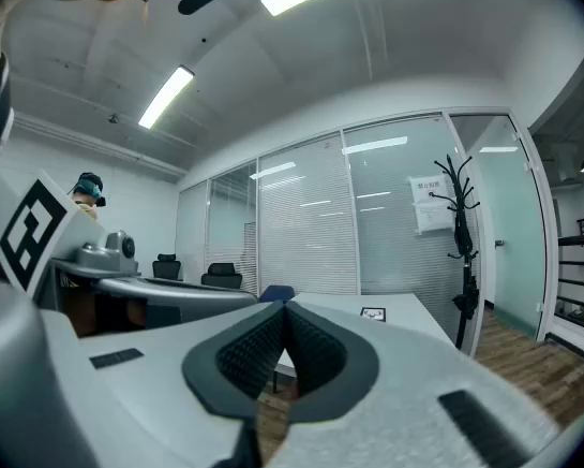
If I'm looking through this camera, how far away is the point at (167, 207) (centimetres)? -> Estimated at 286.1 centimetres.
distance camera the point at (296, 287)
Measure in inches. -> About 62.7 inches from the camera.
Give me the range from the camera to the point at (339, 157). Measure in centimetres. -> The camera is 148.5 centimetres from the point at (339, 157).
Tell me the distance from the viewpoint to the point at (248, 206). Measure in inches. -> The camera is 79.0 inches from the point at (248, 206).
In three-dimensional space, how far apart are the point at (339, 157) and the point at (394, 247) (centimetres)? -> About 100.0 centimetres, straight-line.
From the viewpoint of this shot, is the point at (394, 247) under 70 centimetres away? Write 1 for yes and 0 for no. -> 0
